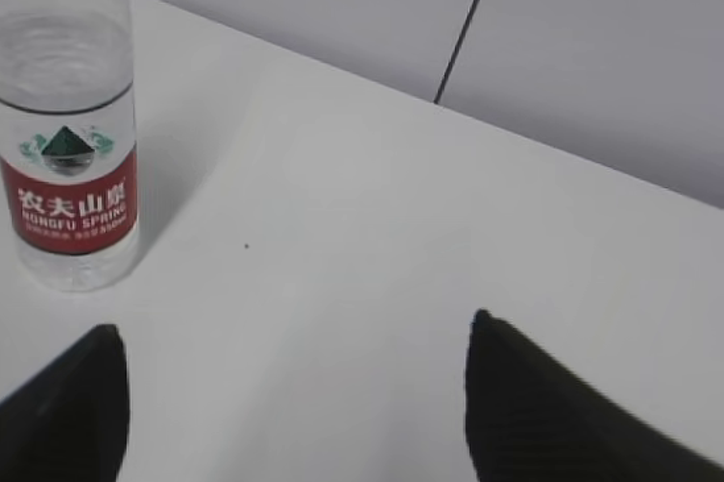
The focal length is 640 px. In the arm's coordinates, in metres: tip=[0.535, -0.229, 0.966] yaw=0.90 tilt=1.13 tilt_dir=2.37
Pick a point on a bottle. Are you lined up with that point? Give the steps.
Bottle: pixel (66, 133)
Going straight down, the gripper lands: below the picture
Offset right in the picture ≈ -0.074 m
Offset up in the picture ≈ 0.142 m
Picture right, in the arm's axes = (cos(yaw), sin(yaw)) = (cos(0.90), sin(0.90)) = (0.622, 0.783)
Picture up, in the arm's axes = (-sin(yaw), cos(yaw)) = (-0.783, 0.622)
Move = offset right × picture right + offset up × picture up = -0.074 × (0.622, 0.783) + 0.142 × (-0.783, 0.622) = (-0.157, 0.030) m
New position = tip + move = (0.535, -0.229) + (-0.157, 0.030) = (0.378, -0.199) m
Distance to move = √((-0.157)² + 0.030²) = 0.160 m
Lined up (within 0.02 m)? 0.160 ≥ 0.02, so no
